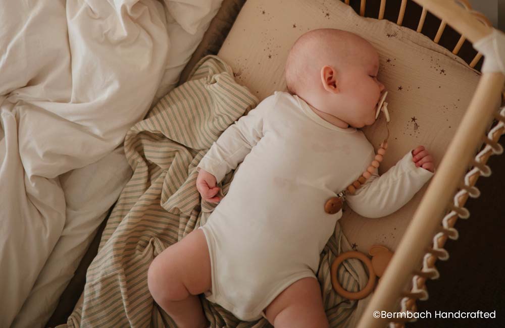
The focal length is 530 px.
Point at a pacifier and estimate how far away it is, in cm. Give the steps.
Location: (383, 107)
Edge pixels: (384, 91), (386, 120)
Apparent size = sqrt((386 - 384)^2 + (120 - 91)^2) = 29 px
True size: about 4.1 cm
Distance = focal length * true size / apparent size = 530 * 4.1 / 29 = 74.9 cm
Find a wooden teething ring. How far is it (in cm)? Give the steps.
Location: (338, 284)
Edge pixels: (345, 252), (359, 298)
Apparent size = sqrt((359 - 345)^2 + (298 - 252)^2) = 48 px
True size: about 6.9 cm
Distance = focal length * true size / apparent size = 530 * 6.9 / 48 = 76.2 cm
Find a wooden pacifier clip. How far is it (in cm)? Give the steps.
Location: (366, 174)
Edge pixels: (334, 213), (387, 91)
Apparent size = sqrt((387 - 334)^2 + (213 - 91)^2) = 133 px
True size: about 18.6 cm
Distance = focal length * true size / apparent size = 530 * 18.6 / 133 = 74.1 cm
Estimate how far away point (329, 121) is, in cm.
76.6
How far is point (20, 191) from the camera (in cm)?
78.3
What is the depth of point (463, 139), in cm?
54.2
